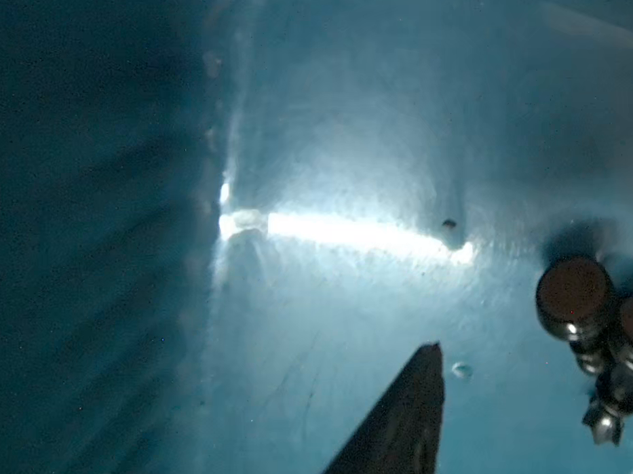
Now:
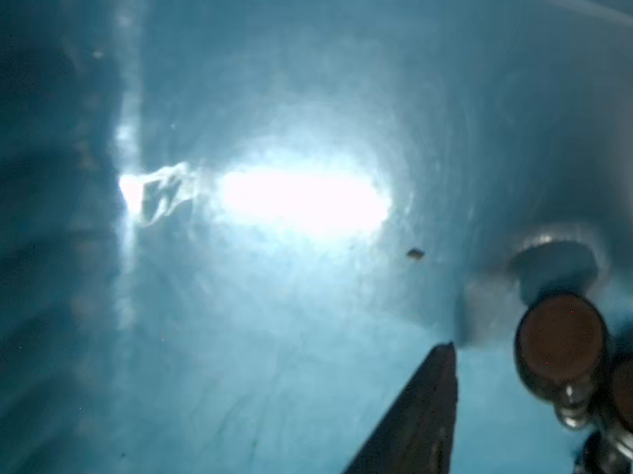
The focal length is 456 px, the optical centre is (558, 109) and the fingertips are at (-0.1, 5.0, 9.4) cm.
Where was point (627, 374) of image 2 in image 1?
[632, 307]
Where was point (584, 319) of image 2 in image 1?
[592, 277]
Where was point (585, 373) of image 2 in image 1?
[595, 314]
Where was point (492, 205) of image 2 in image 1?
[513, 181]
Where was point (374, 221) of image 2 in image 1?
[417, 197]
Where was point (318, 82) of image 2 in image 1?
[379, 80]
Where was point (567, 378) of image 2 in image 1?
[580, 318]
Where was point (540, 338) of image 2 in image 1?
[556, 286]
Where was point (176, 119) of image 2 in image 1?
[269, 111]
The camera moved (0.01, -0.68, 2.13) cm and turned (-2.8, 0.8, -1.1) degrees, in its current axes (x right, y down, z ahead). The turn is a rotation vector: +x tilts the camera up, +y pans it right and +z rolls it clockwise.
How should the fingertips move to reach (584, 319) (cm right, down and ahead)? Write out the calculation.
In image 1: (592, 277)
Lens distortion: small
With the camera's turn undone = (592, 277) rotated by (2.8, -0.8, 1.1) degrees = (582, 253)
Parallax in y = 253 − 319 = -66 px
Pixels from centre = 253 − 109 = 144 px
Depth = (focal length × move down − pixels from centre × move ahead) ÷ parallax = (456 × (-0.68) − 144 × 2.13) ÷ (-66) = (-310.08 − 306.72) ÷ (-66) = -616.8 ÷ (-66) = 9.3 cm
Right of the camera ≈ 0.5 cm
Down from the camera ≈ 4.0 cm
From the fingertips = (right, down, depth) − fingertips = (0.5, 4.0, 9.3) − (-0.1, 5.0, 9.4) = (0.6, -1.0, -0.1) cm
Would closing now pinch that exact spot? yes
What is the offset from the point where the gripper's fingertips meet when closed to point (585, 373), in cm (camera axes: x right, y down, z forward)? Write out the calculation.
In image 1: (595, 314)
Lens distortion: small
With the camera's turn undone = (595, 314) rotated by (2.8, -0.8, 1.1) degrees = (584, 288)
Parallax in y = 288 − 373 = -85 px
Pixels from centre = 288 − 109 = 179 px
Depth = (focal length × move down − pixels from centre × move ahead) ÷ parallax = (456 × (-0.68) − 179 × 2.13) ÷ (-85) = (-310.08 − 381.27) ÷ (-85) = -691.35 ÷ (-85) = 8.1 cm
Right of the camera ≈ 0.5 cm
Down from the camera ≈ 4.4 cm
From the fingertips = (right, down, depth) − fingertips = (0.5, 4.4, 8.1) − (-0.1, 5.0, 9.4) = (0.6, -0.6, -1.3) cm
Would closing now pinch that exact spot? maybe
